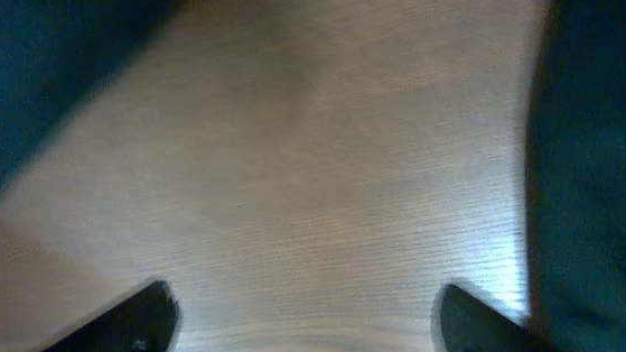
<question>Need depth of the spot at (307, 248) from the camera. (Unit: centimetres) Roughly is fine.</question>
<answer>19 cm</answer>
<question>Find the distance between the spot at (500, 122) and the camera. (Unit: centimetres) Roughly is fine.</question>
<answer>16 cm</answer>
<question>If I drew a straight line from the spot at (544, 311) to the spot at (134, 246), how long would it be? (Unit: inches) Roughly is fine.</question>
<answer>9 in</answer>
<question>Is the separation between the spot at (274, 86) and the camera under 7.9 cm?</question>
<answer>no</answer>
